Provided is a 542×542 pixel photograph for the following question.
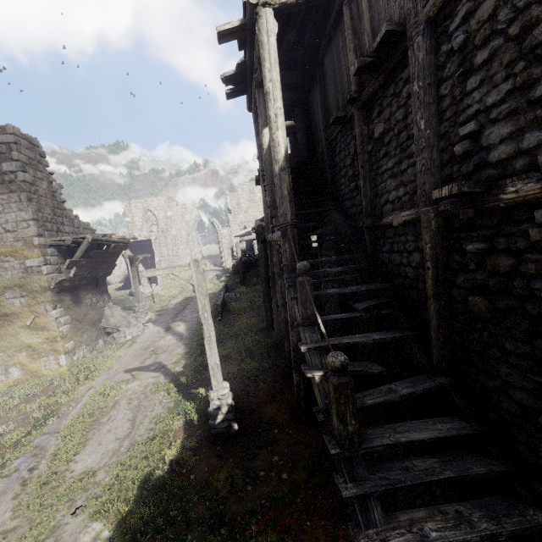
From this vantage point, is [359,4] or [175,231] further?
[175,231]

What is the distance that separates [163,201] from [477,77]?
36761 millimetres

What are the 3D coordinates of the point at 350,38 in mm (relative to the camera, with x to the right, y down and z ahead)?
(1882, -5526, 6441)

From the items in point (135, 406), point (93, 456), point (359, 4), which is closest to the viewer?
point (359, 4)

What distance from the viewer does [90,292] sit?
15.9 m

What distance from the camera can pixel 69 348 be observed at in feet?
43.1

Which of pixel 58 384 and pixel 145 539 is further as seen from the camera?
pixel 58 384

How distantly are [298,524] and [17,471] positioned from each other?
7308 millimetres

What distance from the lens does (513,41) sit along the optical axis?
2.89 m

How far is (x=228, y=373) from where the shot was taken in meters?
10.6

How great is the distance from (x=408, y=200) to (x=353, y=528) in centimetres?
497

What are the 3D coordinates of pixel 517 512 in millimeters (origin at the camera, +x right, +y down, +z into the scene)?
(2913, 2863, 3209)

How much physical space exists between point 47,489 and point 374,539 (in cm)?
739

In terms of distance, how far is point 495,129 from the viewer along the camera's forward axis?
3193 millimetres

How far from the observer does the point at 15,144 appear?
1180cm

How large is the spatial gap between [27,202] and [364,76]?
14.2 metres

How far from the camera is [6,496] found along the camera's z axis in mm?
6219

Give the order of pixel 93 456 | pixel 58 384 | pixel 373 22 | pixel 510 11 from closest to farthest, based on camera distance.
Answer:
pixel 510 11 < pixel 373 22 < pixel 93 456 < pixel 58 384

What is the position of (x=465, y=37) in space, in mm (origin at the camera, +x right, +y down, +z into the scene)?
(2449, -2939, 3414)

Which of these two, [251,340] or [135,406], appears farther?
[251,340]

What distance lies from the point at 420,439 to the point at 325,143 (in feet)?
27.7

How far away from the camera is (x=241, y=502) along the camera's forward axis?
539 centimetres

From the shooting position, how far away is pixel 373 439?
3.82 metres
